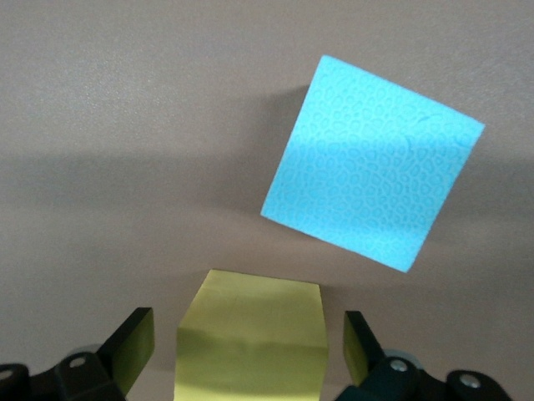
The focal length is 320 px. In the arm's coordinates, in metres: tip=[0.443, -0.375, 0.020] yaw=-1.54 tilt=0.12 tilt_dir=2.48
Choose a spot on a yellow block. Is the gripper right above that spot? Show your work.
Yellow block: at (251, 342)
Spot straight below the gripper: (249, 326)
Offset right in the picture ≈ 0.006 m
Offset up in the picture ≈ 0.015 m (as if seen from straight overhead; perspective puts the point's pixel below the landing spot)
Picture right, in the arm's axes = (cos(yaw), sin(yaw)) = (cos(-1.54), sin(-1.54)) = (0.031, -1.000)
Picture up, in the arm's axes = (-sin(yaw), cos(yaw)) = (1.000, 0.031)
Move = offset right · picture right + offset up · picture up = 0.006 · (0.031, -1.000) + 0.015 · (1.000, 0.031) = (0.015, -0.006) m
Goal = tip + move = (0.443, -0.375) + (0.015, -0.006) = (0.458, -0.381) m
Distance to move = √(0.015² + (-0.006)²) = 0.016 m
Lined up (within 0.02 m)? 0.016 < 0.02, so yes
